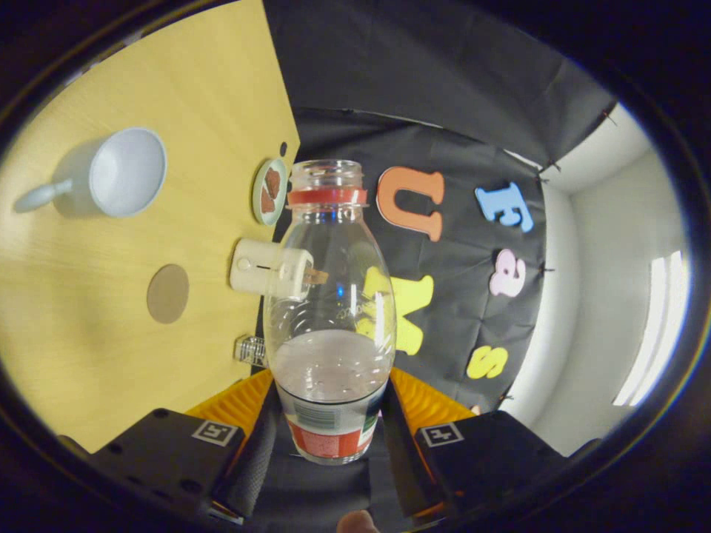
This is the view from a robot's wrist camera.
With the point at (x=375, y=377) set to zero depth, the point at (x=167, y=355) sits at 165 millimetres.
In terms of distance to the camera, between the point at (x=517, y=186) and the point at (x=367, y=271) the larger belongs to the point at (x=517, y=186).
Comparing how far the point at (x=491, y=332) and the point at (x=372, y=416) are from the camera, the farther is the point at (x=491, y=332).
The point at (x=420, y=235) has a depth from the camera of 948 millimetres.
The estimated distance from the point at (x=517, y=186) to the point at (x=420, y=235) is 844 millimetres.
